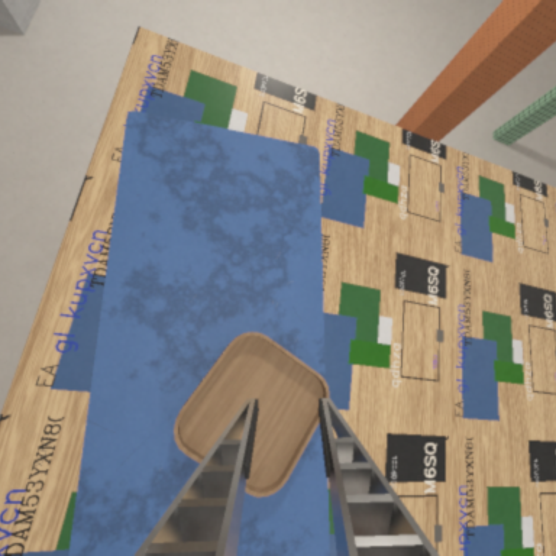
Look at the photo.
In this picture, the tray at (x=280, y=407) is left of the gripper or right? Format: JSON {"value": "left"}
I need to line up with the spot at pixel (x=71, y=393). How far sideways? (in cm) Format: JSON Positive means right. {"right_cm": -19.2}
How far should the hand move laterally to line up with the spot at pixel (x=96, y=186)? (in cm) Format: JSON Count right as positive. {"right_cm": -19.4}
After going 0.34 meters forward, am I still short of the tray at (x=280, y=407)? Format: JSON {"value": false}
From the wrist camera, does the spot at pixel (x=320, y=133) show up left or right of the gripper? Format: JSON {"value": "right"}
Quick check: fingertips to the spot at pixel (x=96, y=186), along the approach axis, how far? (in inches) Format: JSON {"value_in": 8.8}
